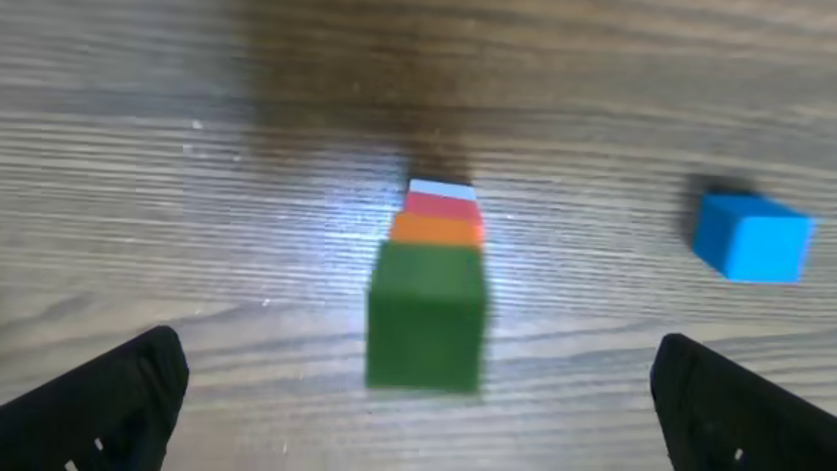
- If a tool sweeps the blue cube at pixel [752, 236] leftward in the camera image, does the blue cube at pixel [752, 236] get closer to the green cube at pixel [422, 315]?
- yes
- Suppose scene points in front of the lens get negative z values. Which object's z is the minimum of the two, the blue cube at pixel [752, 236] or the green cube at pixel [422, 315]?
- the blue cube
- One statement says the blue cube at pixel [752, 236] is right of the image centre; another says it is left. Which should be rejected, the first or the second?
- the second
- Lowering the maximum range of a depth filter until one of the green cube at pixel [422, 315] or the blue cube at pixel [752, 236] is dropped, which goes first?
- the blue cube
